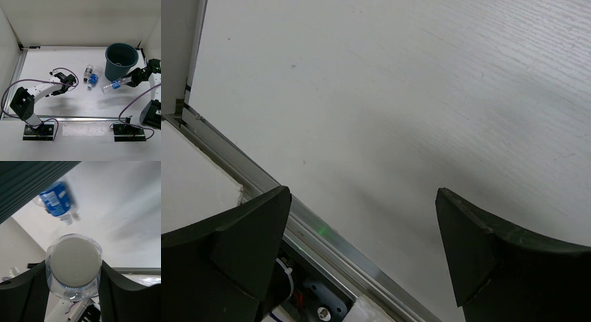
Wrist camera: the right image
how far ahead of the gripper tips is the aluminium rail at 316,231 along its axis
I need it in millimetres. 62 mm.
